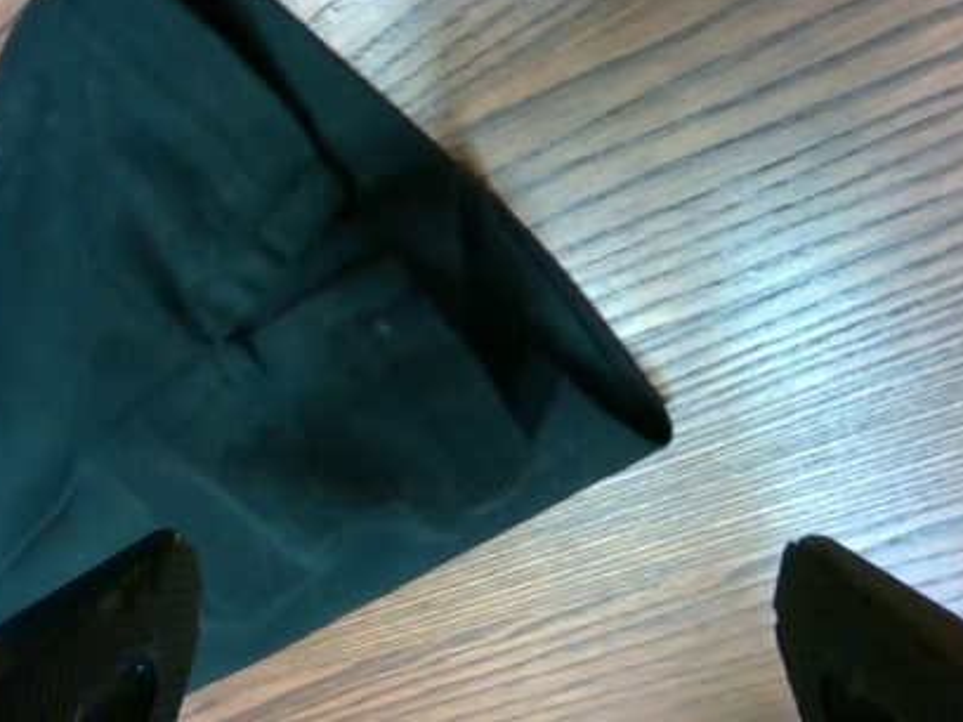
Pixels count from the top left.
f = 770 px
Hey, is the black fabric at column 244, row 343 within 4 cm of your fingertips right now? Answer yes or no.
No.
